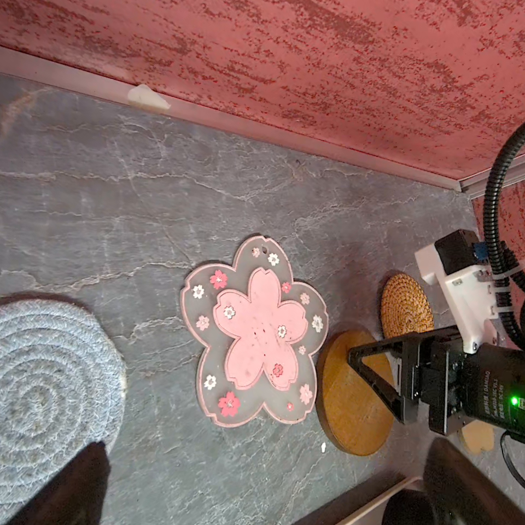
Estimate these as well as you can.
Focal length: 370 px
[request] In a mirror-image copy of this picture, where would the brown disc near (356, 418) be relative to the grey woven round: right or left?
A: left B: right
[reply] A
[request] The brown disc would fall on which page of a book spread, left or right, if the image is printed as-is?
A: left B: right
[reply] B
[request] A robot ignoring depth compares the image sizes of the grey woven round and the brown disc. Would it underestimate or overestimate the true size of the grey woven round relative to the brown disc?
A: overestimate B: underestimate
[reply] A
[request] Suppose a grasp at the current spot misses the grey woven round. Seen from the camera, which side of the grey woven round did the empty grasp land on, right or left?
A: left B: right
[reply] B
